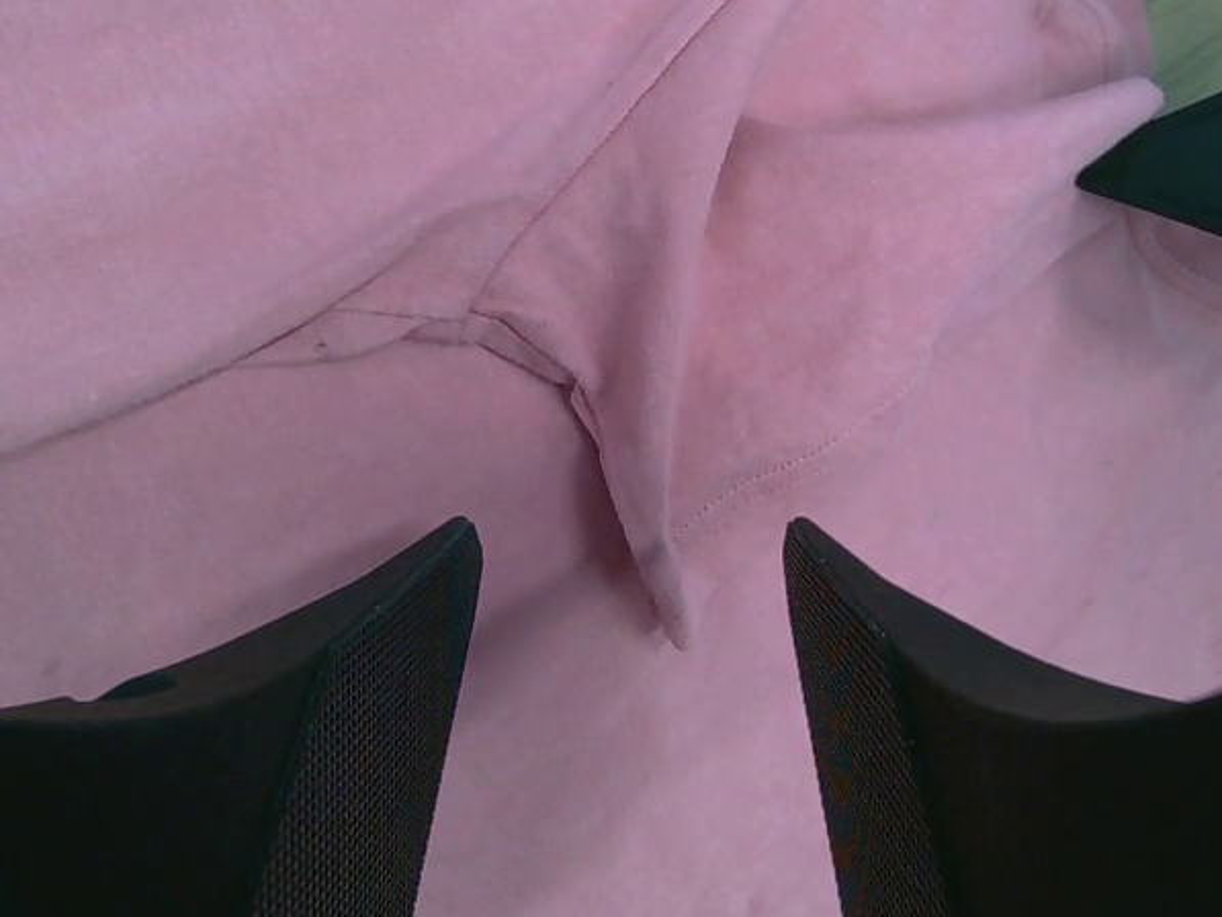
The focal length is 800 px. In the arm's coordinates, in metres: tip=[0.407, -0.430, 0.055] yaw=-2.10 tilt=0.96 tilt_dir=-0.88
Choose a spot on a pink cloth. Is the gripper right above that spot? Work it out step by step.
Pink cloth: at (639, 250)
Going straight down, the gripper lands at: (571, 509)
Offset right in the image ≈ 0.012 m
Offset up in the image ≈ 0.055 m
Image right, in the arm's axes = (cos(yaw), sin(yaw)) = (cos(-2.10), sin(-2.10)) = (-0.505, -0.863)
Image up, in the arm's axes = (-sin(yaw), cos(yaw)) = (0.863, -0.505)
Move = offset right * image right + offset up * image up = 0.012 * (-0.505, -0.863) + 0.055 * (0.863, -0.505) = (0.041, -0.038) m
Goal = tip + move = (0.407, -0.430) + (0.041, -0.038) = (0.448, -0.468) m
Length of the move = sqrt(0.041^2 + (-0.038)^2) = 0.056 m
Lined up (within 0.02 m)? 0.056 >= 0.02, so no
